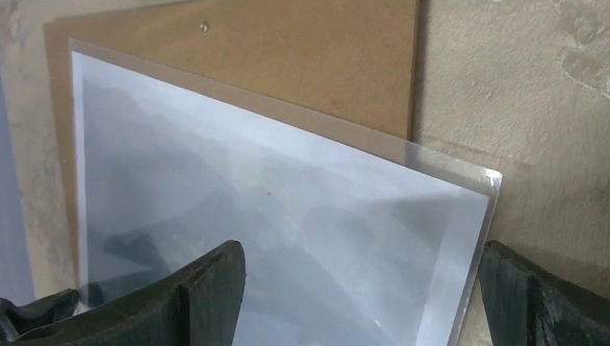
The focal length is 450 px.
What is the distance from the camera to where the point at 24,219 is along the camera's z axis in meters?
0.453

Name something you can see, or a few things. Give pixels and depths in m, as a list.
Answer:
- backing board [312, 41]: 0.188 m

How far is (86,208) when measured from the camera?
1.151 feet

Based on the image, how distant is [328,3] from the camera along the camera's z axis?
0.180 m

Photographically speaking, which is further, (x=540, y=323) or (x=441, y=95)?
(x=441, y=95)

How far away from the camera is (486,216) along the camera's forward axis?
0.473 ft

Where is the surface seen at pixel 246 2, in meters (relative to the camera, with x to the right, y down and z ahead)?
(-0.025, -0.076, 0.213)

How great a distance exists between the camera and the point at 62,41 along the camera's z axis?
0.346 metres

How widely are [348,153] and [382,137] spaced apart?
17 mm

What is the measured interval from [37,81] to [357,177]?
1.051 ft

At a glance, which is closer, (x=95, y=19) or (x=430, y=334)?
(x=430, y=334)

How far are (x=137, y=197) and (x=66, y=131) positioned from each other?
0.105 m

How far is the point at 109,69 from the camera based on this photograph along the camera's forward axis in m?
0.303

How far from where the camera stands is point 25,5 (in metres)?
0.388

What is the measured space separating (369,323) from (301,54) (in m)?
0.114

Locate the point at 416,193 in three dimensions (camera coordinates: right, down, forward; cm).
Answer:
(4.1, 0.7, 16.0)

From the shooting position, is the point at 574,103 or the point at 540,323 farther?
the point at 574,103

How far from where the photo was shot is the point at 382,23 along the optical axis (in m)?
0.164
